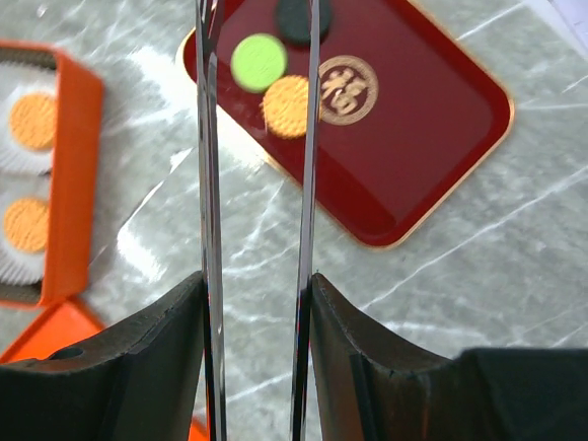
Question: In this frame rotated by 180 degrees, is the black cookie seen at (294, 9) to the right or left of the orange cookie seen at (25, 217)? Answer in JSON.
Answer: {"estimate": "left"}

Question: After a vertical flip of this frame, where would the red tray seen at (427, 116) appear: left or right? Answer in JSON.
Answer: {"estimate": "right"}

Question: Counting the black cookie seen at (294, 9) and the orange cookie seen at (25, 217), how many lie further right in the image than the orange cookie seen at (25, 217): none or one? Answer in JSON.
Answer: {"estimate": "one"}

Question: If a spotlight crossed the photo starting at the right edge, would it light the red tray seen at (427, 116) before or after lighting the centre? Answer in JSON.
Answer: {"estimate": "before"}

